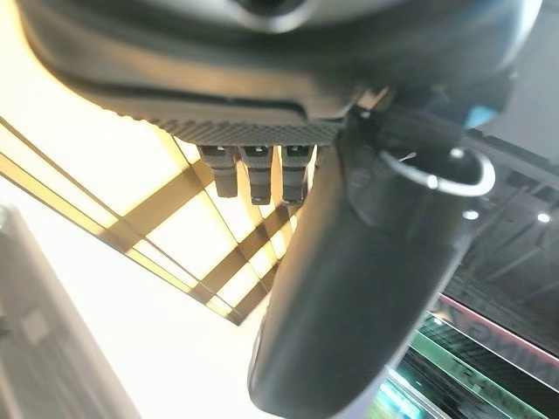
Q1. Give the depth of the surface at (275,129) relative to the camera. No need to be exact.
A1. 3 in.

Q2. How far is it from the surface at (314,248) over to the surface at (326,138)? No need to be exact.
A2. Somewhere around 1 in.

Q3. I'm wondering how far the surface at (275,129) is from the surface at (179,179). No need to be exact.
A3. 32 in

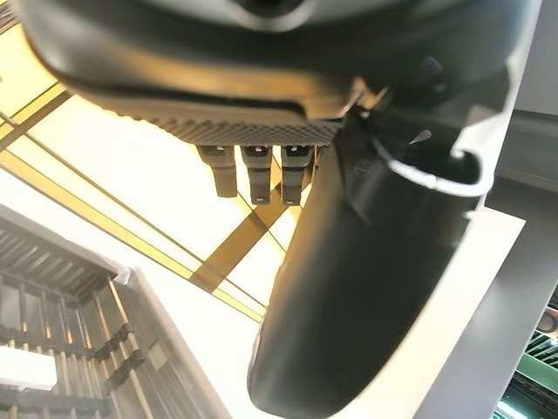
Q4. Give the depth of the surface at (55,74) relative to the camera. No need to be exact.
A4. 2 in.

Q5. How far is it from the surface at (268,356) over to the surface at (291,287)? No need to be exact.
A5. Somewhere around 1 in.

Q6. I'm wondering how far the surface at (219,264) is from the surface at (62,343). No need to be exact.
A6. 23 in

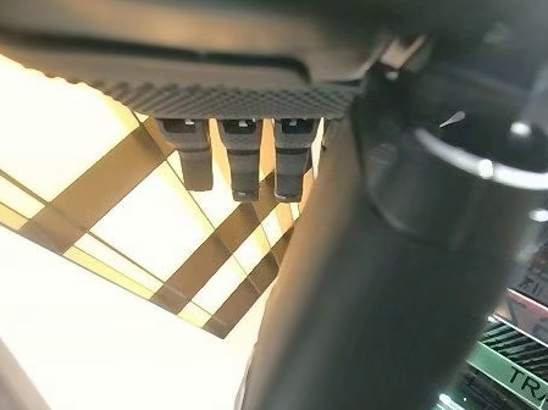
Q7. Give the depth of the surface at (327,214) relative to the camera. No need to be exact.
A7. 2 in.

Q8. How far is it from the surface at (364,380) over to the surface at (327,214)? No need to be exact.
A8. Somewhere around 1 in.

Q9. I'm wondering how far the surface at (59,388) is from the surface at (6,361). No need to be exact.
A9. 2 in

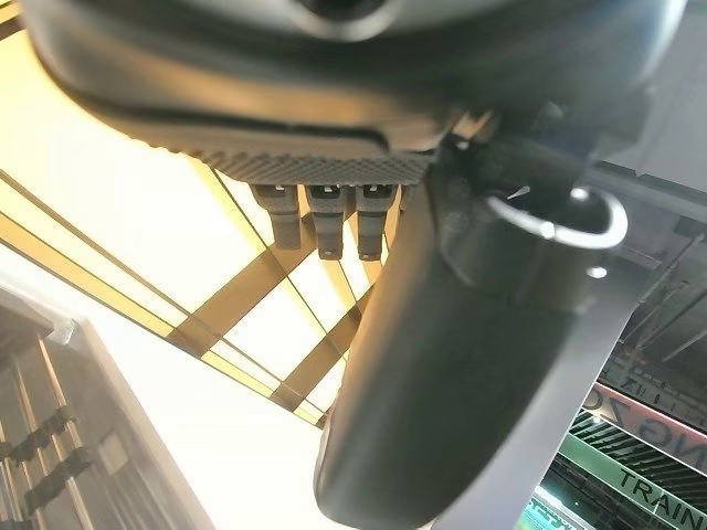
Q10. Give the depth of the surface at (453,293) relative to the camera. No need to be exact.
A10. 2 in.

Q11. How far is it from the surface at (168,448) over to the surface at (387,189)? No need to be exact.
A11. Somewhere around 16 in.

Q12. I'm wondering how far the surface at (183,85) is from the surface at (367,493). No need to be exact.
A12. 3 in

